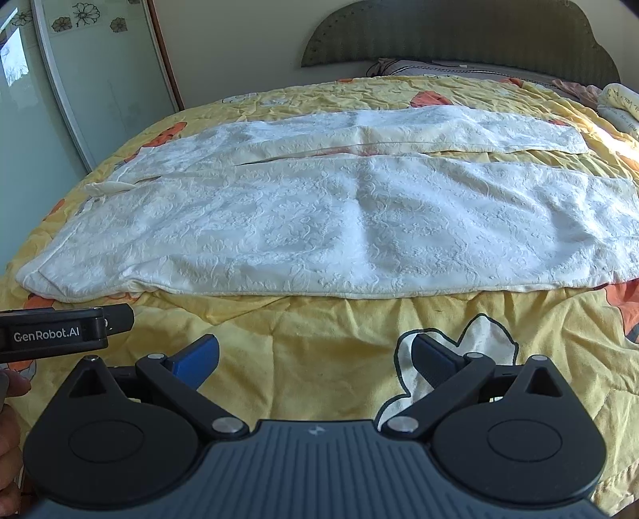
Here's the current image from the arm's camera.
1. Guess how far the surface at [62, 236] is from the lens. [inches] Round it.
Its depth is about 13 inches.
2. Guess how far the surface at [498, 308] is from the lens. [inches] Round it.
Its depth is about 6 inches.
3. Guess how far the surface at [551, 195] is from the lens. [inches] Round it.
Its depth is about 9 inches.
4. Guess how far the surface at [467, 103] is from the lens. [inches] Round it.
Its depth is about 18 inches.
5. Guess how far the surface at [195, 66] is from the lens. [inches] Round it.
Its depth is about 50 inches.
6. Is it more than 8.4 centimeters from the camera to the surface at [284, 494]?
no
